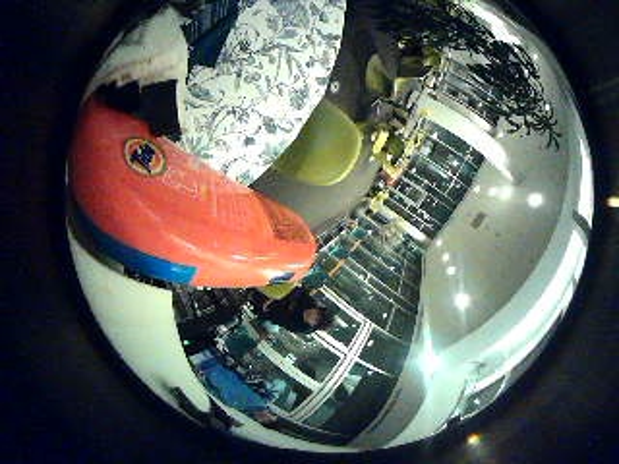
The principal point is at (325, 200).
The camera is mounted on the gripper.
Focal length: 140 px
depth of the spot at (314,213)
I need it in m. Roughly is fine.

2.83

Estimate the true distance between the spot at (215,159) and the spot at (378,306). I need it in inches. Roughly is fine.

198

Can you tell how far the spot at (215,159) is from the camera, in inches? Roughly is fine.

11

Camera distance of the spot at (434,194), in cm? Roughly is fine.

497

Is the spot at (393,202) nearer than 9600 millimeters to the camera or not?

Yes

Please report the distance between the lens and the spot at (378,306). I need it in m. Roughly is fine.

3.51

